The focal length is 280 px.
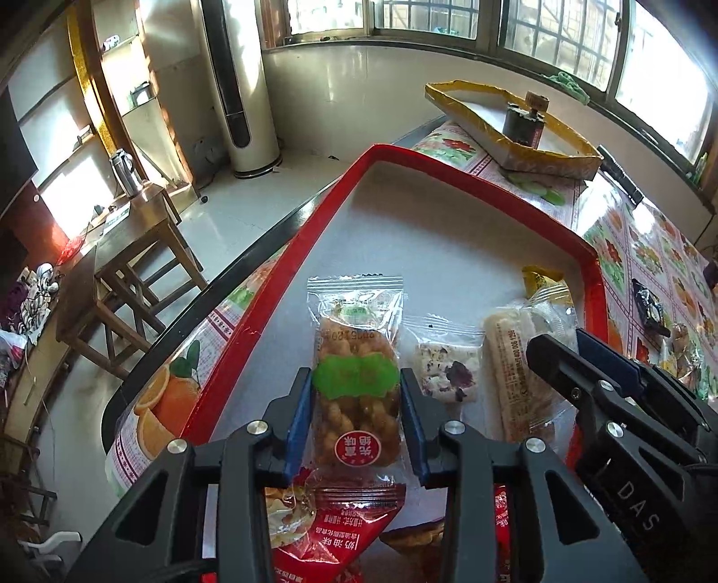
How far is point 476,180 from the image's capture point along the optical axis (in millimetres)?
170

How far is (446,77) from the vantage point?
895 millimetres

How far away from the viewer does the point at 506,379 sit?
129mm

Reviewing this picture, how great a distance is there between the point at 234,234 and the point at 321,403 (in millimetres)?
1473

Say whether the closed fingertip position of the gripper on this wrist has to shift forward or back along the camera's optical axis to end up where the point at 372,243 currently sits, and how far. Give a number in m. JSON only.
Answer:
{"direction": "forward", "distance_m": 0.038}

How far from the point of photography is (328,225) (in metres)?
0.167

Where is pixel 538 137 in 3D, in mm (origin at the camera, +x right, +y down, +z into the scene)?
(247, -225, 262)

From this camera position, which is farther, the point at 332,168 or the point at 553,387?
the point at 332,168

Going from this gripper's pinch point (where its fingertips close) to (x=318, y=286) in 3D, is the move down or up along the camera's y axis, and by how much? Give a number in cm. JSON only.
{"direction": "up", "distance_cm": 4.3}

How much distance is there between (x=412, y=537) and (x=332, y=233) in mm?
168

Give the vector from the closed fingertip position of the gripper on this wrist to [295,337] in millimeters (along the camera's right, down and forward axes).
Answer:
(-31, -17, 10)

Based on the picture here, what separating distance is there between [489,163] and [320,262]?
0.811 ft

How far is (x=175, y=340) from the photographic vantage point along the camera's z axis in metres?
0.193

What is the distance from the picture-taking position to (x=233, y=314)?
170 mm

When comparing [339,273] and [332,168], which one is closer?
[339,273]

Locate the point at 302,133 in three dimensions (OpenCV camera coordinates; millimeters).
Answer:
(-367, -1175, 1627)

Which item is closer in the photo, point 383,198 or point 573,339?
point 573,339

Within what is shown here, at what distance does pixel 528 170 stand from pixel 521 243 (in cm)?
15.6

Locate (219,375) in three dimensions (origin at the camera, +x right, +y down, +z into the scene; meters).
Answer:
(-0.063, 0.033, 0.114)

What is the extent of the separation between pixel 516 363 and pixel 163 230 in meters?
1.039

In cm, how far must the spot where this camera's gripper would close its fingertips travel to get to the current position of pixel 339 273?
5.9

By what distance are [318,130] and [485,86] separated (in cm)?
147.2

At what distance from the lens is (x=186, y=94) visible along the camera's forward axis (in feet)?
3.628

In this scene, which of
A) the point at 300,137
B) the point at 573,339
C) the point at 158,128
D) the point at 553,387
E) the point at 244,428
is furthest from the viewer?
the point at 300,137

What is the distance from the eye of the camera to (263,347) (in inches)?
5.34

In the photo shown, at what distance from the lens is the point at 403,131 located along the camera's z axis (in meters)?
1.291

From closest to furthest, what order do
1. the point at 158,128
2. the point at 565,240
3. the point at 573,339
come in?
the point at 573,339 < the point at 565,240 < the point at 158,128
